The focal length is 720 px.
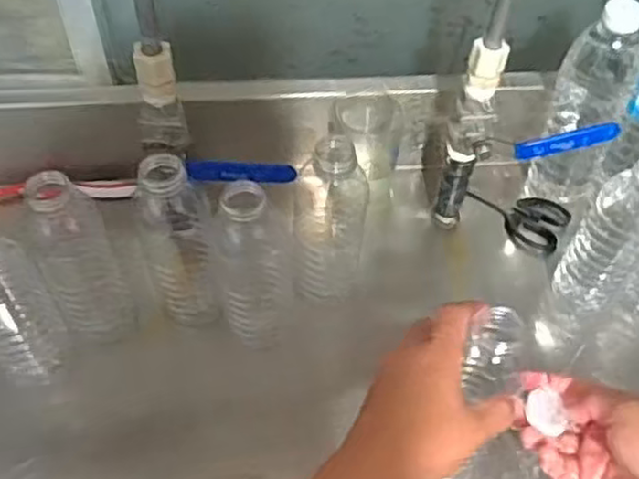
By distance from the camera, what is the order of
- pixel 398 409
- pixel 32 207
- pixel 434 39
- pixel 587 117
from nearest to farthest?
1. pixel 398 409
2. pixel 32 207
3. pixel 587 117
4. pixel 434 39

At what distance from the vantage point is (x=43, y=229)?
0.51m

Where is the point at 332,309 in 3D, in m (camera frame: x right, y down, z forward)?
(0.012, 0.066, 0.678)

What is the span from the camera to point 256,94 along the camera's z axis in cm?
62.9

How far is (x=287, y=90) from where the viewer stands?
63.6 cm

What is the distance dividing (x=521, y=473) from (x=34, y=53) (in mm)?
625

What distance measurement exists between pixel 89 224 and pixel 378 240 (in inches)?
10.67

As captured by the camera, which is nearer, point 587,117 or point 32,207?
point 32,207

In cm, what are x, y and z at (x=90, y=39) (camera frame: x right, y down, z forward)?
(-21.5, -18.7, 69.2)

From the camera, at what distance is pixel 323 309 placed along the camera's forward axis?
0.67m

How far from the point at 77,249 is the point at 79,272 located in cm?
2.6

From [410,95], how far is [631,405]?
1.119 ft

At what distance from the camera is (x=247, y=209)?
0.50 metres

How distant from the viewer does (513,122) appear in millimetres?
705

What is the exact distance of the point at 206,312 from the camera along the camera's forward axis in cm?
61.7

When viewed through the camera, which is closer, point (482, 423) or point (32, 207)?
point (482, 423)

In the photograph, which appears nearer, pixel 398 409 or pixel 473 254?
pixel 398 409

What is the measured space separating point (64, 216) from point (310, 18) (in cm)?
33.1

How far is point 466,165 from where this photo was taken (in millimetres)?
634

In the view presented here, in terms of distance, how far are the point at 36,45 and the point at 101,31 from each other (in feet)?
0.37

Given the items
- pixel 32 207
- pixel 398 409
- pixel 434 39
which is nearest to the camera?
pixel 398 409

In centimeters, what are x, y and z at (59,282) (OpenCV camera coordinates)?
(-19.5, 3.3, 55.1)

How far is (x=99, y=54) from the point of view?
70.4 centimetres
